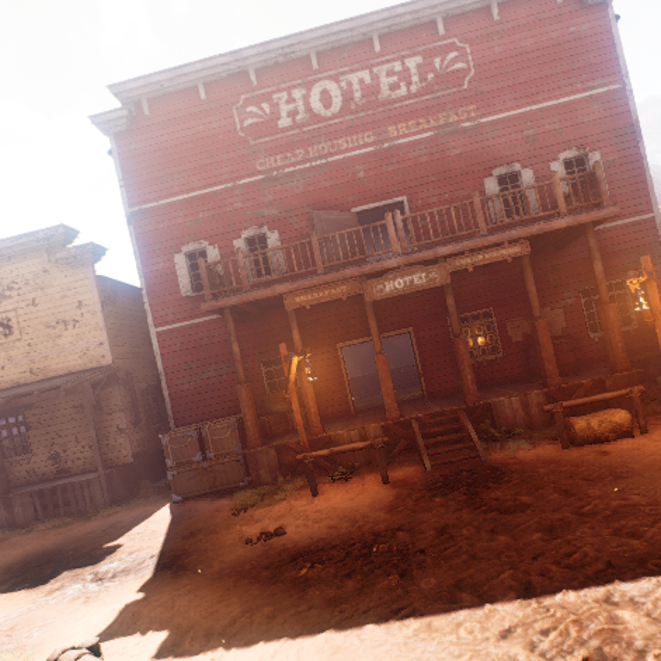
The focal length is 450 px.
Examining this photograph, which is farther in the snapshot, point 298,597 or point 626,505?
point 626,505

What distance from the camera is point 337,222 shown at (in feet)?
45.3

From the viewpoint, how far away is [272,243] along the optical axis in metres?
14.5

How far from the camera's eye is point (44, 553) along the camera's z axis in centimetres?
931

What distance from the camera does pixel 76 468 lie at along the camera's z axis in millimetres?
14530

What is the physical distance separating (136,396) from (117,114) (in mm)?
9192

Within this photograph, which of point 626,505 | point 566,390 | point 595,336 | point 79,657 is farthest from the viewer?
point 595,336

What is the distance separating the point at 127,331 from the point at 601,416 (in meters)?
14.7

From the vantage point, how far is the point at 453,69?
571 inches

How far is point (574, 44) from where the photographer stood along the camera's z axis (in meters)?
14.2

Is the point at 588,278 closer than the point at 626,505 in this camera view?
No

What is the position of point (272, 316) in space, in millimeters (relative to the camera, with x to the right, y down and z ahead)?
(-1822, -386, 14432)

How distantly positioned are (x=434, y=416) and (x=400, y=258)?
157 inches

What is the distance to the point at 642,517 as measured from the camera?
515cm

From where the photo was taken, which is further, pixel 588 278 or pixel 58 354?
pixel 58 354

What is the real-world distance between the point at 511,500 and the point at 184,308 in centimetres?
1150

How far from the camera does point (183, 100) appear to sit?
1523 cm

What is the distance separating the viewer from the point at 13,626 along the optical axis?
233 inches

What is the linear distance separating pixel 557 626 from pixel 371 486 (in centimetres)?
560

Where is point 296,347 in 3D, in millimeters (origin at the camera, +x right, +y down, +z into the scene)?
(-853, 478, 11522)

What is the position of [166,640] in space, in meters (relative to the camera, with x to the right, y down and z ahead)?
(-1.79, 3.39, 4.65)

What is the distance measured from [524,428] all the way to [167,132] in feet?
45.9

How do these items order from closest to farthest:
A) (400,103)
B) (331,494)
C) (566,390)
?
1. (331,494)
2. (566,390)
3. (400,103)
